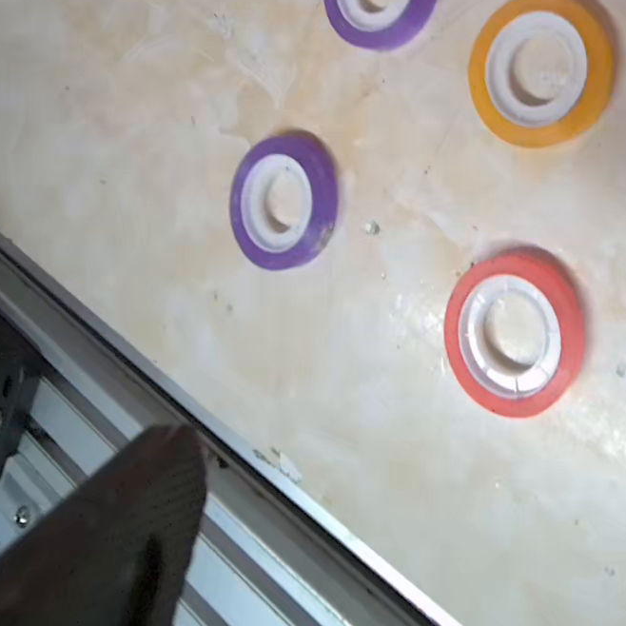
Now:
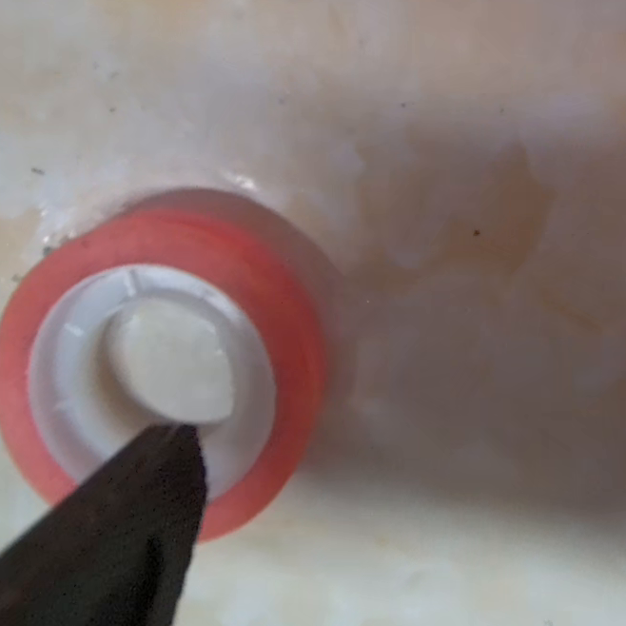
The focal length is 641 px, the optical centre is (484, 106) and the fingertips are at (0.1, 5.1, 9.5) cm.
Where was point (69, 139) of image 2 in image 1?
[489, 216]
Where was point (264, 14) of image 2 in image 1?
[579, 173]
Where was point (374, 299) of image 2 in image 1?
[612, 319]
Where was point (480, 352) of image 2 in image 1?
out of view
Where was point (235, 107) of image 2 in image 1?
[560, 213]
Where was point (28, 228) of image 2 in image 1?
[466, 252]
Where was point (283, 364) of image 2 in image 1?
[565, 335]
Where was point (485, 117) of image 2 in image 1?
out of view
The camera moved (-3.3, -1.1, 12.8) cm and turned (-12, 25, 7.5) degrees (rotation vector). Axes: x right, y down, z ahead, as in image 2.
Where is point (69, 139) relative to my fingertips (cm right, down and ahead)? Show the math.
Same point in image 1: (489, 216)
Lens distortion: small
Without the rotation = (489, 216) rotated by (12, -25, -7.5) degrees = (200, 101)
Disparity in x = 200 − 69 = 131 px
Pixels from centre = 200 − 484 = -284 px
Depth = (focal length × move right − pixels from centre × move ahead) / disparity = (641 × (-3.3) − (-284) × 12.8) / 131 = (-2115.3 − (-3635.2)) / 131 = 1519.9 / 131 = 11.6 cm
Right of the camera = (x − centre x) × depth / focal length = (69 − 484) × 11.6 / 641 = -7.5 cm
Down from the camera = (y − centre y) × depth / focal length = (139 − 106) × 11.6 / 641 = 0.6 cm
From the fingertips = (right, down, depth) − fingertips = (-7.5, 0.6, 11.6) − (0.1, 5.1, 9.5) = (-7.6, -4.5, 2.1) cm
Would closing now pinch that exact spot? no
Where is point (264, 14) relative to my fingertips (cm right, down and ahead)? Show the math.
Same point in image 1: (579, 173)
Lens distortion: small, but non-square pixels can throw off triangulation
Depth ≈ 11.1 cm
Right of the camera = (x − centre x) × depth / focal length = (264 − 484) × 11.1 / 641 = -3.8 cm
Down from the camera = (y − centre y) × depth / focal length = (14 − 106) × 11.1 / 641 = -1.6 cm
From the fingertips = (right, down, depth) − fingertips = (-3.8, -1.6, 11.1) − (0.1, 5.1, 9.5) = (-3.9, -6.7, 1.6) cm
Would closing now pinch that exact spot? no
